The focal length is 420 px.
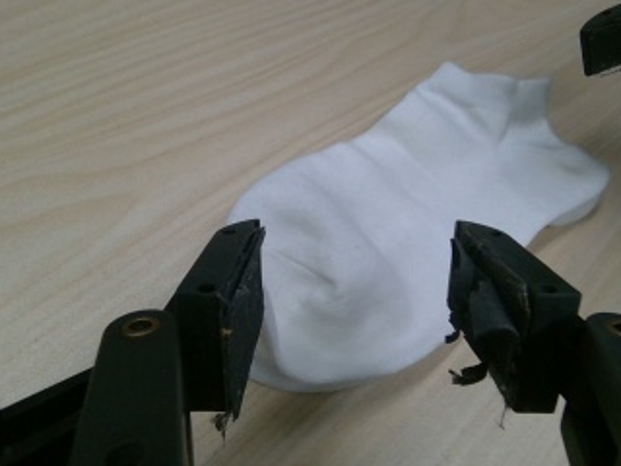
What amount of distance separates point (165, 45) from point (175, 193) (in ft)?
0.294

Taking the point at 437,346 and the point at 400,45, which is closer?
the point at 437,346

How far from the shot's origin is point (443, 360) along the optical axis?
0.455 ft

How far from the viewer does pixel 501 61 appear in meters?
0.248

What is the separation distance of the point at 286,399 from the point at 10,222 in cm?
10.8

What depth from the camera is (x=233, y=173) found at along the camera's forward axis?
0.169m

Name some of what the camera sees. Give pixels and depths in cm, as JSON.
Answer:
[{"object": "sock", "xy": [377, 253], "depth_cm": 13.7}]

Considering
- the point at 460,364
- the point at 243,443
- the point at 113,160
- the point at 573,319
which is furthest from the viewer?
the point at 113,160

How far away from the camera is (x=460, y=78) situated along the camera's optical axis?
0.202 meters

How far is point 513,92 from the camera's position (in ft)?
0.652

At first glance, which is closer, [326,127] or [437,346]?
[437,346]

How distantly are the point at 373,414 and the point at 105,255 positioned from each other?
0.100 m

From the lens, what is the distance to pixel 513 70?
0.244 metres

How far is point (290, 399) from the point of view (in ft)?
0.409

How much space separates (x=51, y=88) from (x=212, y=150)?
0.073 metres

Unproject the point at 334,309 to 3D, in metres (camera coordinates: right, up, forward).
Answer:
(0.007, -0.022, 0.119)

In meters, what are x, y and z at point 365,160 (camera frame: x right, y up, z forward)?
(0.022, 0.029, 0.169)

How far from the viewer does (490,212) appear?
0.560 feet
